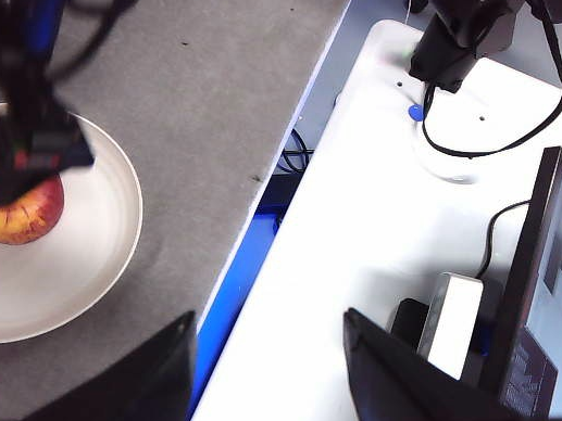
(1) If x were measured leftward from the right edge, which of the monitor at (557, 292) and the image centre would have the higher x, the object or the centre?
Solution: The centre.
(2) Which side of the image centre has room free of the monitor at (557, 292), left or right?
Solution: Left.
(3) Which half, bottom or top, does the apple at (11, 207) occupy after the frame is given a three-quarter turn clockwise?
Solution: Bottom.
